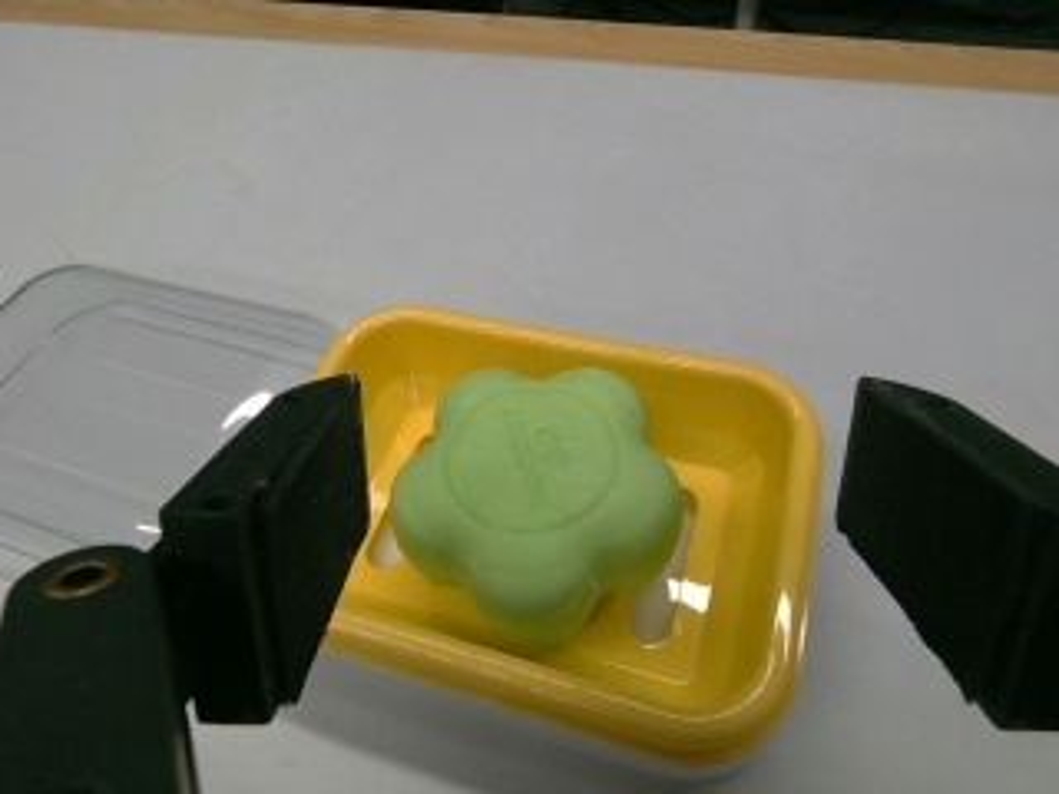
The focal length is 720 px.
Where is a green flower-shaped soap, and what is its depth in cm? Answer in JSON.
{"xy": [534, 494], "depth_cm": 15.1}
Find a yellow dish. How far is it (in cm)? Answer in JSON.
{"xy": [729, 590], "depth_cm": 17.0}
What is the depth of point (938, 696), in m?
0.163
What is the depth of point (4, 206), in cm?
31.3
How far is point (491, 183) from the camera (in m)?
0.293
